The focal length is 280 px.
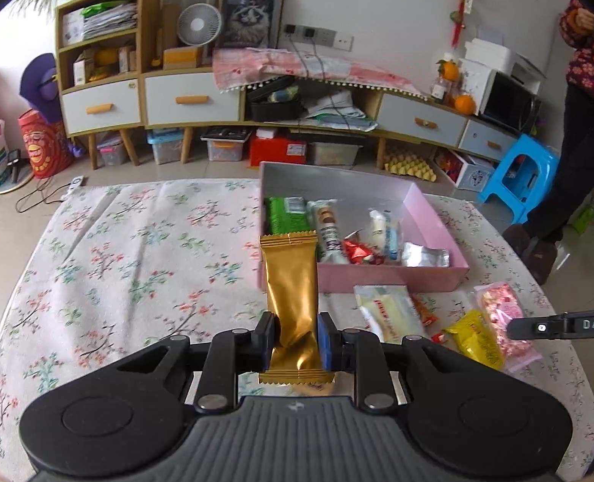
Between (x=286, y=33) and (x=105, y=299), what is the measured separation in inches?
47.11

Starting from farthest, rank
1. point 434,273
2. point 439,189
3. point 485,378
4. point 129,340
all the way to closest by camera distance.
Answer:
point 439,189
point 434,273
point 129,340
point 485,378

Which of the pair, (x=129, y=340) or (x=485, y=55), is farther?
(x=485, y=55)

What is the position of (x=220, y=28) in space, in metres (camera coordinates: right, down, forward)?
(-0.282, -0.794, 0.800)

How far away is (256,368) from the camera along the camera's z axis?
0.323ft

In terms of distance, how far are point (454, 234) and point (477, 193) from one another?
1.158 metres

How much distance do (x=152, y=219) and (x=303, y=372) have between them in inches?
11.57

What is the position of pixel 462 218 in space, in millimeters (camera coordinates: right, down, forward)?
(309, -45, 462)

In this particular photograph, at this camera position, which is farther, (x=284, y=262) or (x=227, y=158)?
(x=227, y=158)

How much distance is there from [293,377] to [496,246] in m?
0.463

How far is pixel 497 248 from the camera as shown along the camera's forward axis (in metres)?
0.412

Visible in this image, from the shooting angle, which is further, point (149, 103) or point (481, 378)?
point (149, 103)

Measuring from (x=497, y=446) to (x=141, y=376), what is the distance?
89 millimetres

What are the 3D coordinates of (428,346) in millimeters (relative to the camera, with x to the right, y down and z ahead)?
(46, 36, 86)

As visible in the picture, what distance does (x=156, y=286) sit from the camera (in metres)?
0.263

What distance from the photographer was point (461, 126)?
108.7cm

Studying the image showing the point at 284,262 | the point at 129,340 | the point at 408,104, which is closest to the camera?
the point at 284,262

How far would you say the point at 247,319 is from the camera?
0.254 meters

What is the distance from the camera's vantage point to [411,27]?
3.211 feet

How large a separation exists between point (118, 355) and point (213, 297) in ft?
0.365

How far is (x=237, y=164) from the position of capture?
3.645ft

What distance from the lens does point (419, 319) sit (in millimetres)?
249

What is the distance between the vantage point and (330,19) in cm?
95.1
